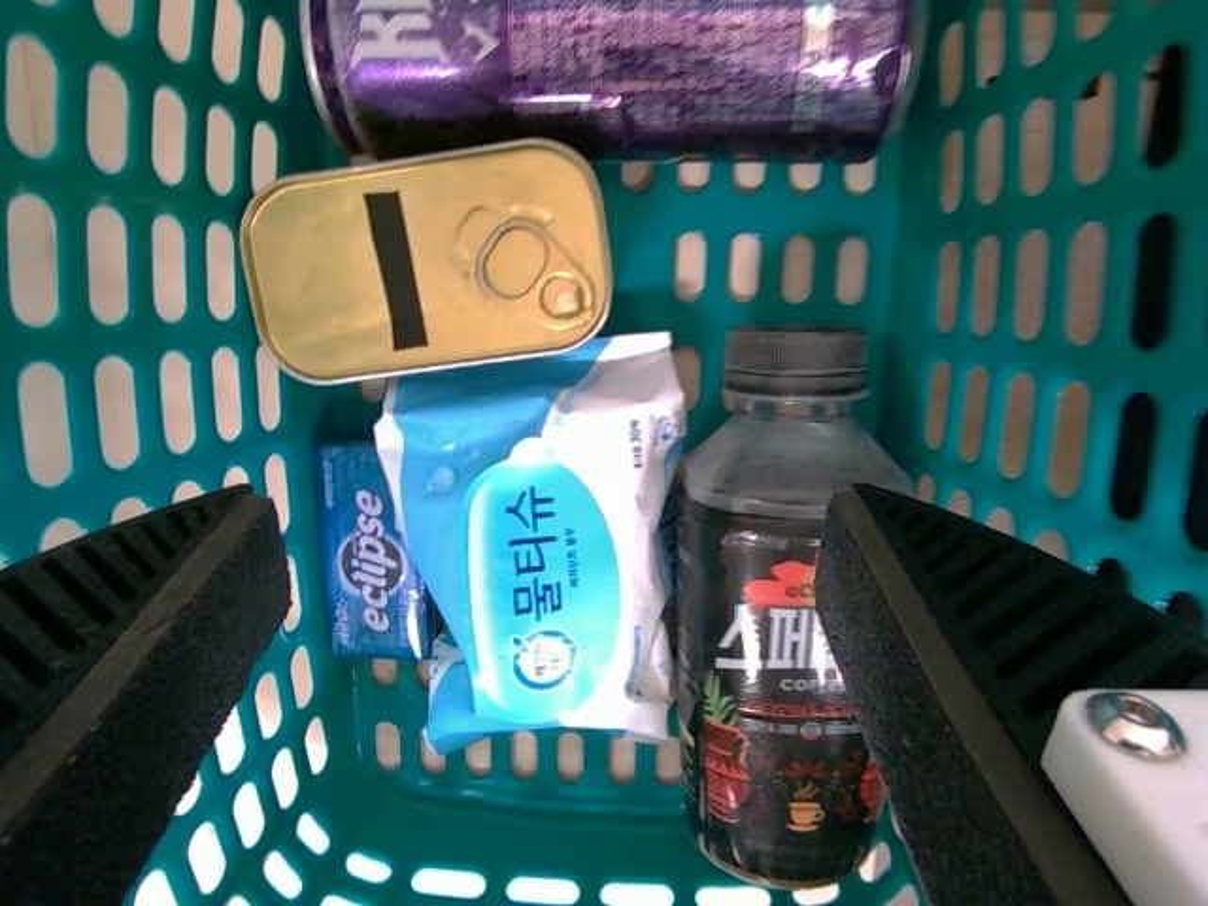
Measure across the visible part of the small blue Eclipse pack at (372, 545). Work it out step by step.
True span ≈ 7.5 cm
Endpoints: (364, 444), (381, 657)
Span in the image = sqrt((381 - 364)^2 + (657 - 444)^2) = 214 px
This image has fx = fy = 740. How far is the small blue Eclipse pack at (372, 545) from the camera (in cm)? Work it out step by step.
Distance from the camera = focal length * true span / span in the image = 740 * 7.5 / 214 = 25.9 cm
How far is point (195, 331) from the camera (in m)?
0.194
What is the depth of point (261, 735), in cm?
23.1
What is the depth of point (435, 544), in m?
0.212
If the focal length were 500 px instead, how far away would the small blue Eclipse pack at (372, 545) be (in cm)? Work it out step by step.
Distance from the camera = focal length * true span / span in the image = 500 * 7.5 / 214 = 17.5 cm
